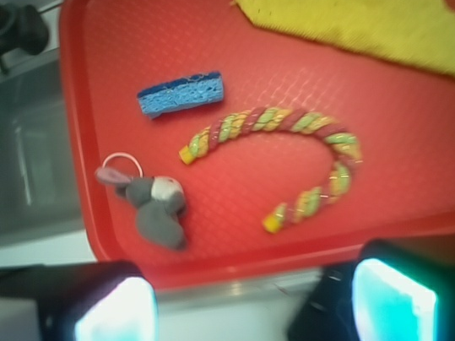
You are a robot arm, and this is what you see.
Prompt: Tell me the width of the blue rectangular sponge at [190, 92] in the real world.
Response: 2.2 cm

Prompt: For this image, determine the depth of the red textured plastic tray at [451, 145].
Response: 22.1 cm

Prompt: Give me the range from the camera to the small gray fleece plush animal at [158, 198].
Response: 21.1 cm

